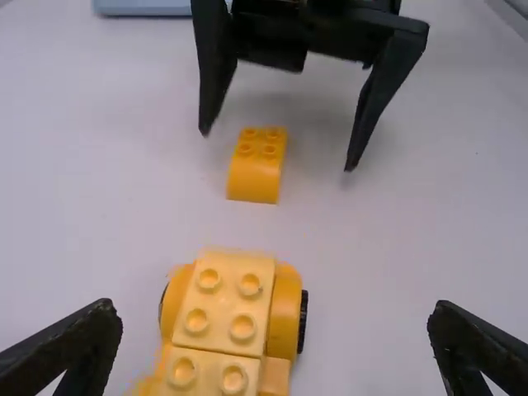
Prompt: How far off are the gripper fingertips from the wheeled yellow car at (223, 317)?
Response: 2.8 cm

